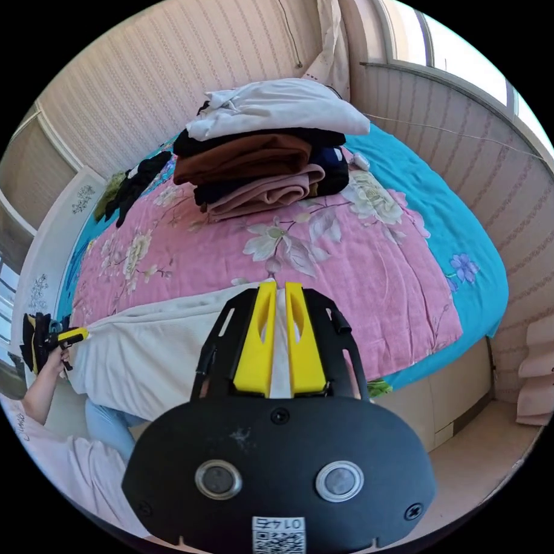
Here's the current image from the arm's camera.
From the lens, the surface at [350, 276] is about 26.4 centimeters away.
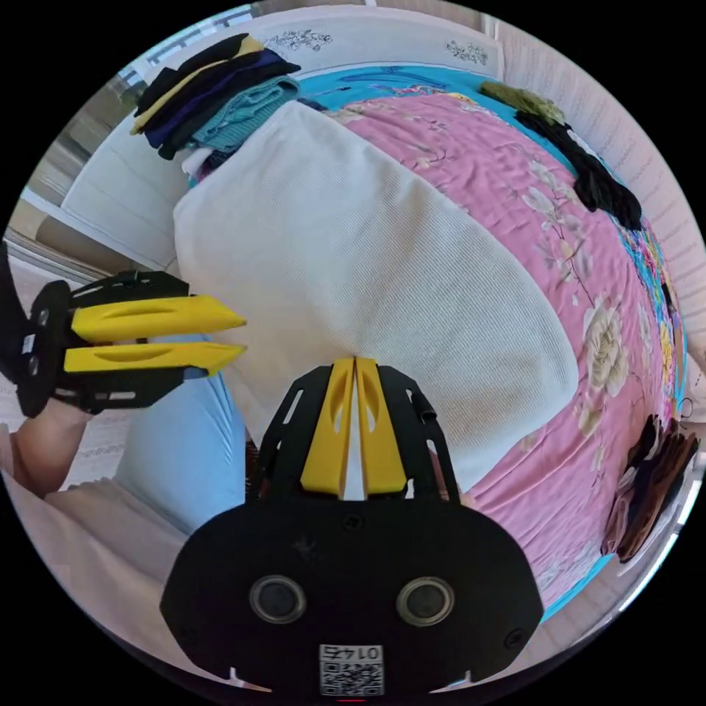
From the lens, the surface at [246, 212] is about 20.0 centimeters away.
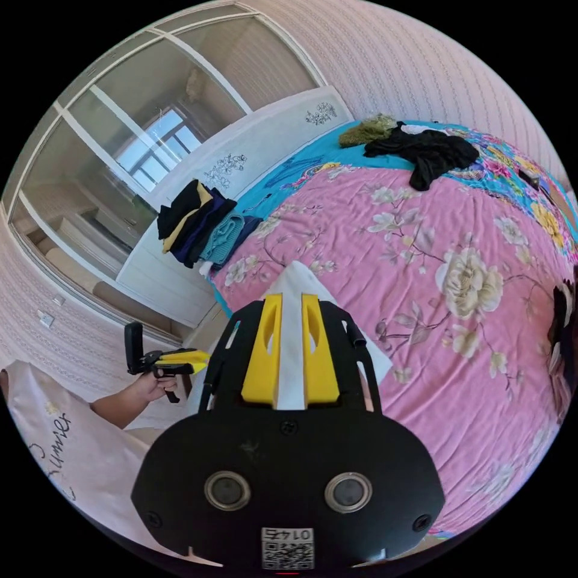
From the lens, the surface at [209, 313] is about 174.9 centimeters away.
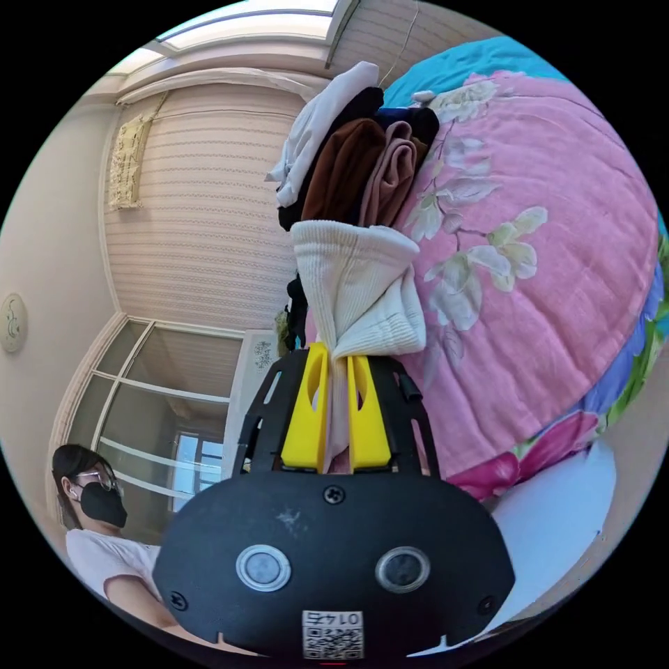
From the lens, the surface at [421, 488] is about 4.3 centimeters away.
